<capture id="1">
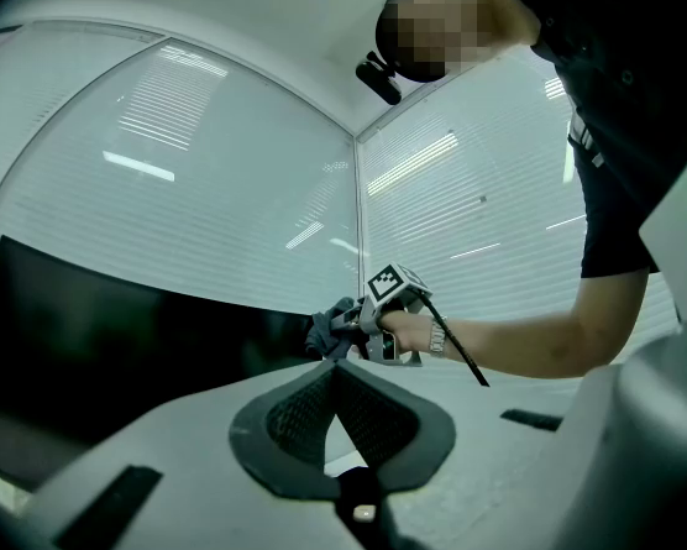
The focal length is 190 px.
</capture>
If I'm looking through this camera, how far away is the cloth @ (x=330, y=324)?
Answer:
It's roughly 38.5 cm from the lens.
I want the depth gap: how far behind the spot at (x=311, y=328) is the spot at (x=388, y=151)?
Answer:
45.8 cm farther.
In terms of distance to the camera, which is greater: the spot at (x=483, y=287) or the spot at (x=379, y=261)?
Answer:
The farther one is the spot at (x=379, y=261).
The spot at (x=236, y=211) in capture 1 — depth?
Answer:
48.0 cm, roughly.
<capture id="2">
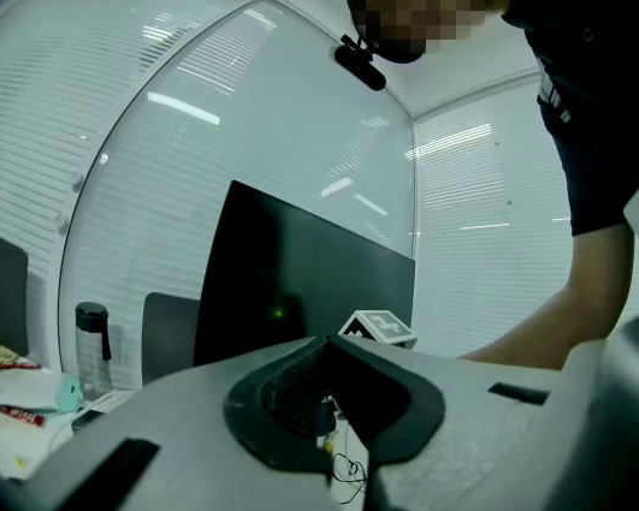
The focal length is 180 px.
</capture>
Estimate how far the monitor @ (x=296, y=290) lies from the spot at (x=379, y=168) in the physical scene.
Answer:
approx 74.3 cm
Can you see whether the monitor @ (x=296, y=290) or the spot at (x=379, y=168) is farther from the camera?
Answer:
It would be the spot at (x=379, y=168).
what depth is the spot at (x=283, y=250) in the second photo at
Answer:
30.4 cm or so.
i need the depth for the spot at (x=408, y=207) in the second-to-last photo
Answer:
I'd estimate 70.1 cm.
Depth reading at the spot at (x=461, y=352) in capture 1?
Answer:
Estimated at 20.8 cm.
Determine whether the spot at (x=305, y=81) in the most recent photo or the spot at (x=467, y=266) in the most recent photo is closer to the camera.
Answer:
The spot at (x=305, y=81) in the most recent photo sits closer.
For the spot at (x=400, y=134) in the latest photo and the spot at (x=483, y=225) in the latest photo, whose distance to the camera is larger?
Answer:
The spot at (x=400, y=134) in the latest photo lies farther out.
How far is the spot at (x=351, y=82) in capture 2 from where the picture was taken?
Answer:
About 69.2 cm.
